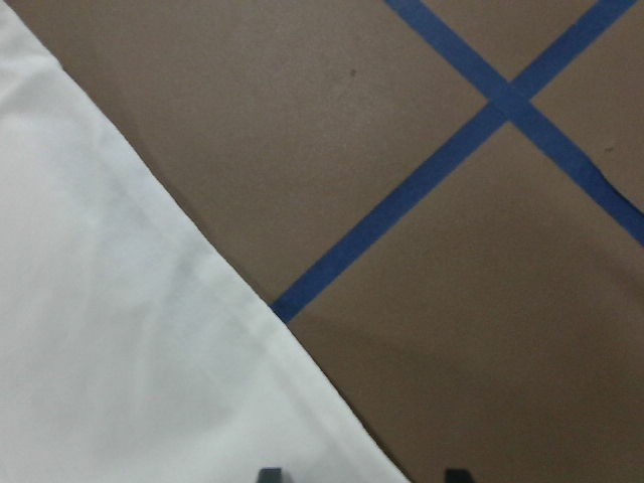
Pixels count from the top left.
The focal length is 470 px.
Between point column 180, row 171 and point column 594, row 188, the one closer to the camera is point column 594, row 188.
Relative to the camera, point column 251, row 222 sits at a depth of nineteen centimetres.
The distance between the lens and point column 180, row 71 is twenty centimetres.
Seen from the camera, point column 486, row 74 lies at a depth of eighteen centimetres.
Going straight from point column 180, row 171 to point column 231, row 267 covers five centimetres.
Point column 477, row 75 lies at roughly eighteen centimetres from the camera.
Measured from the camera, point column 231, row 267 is nineteen centimetres away.
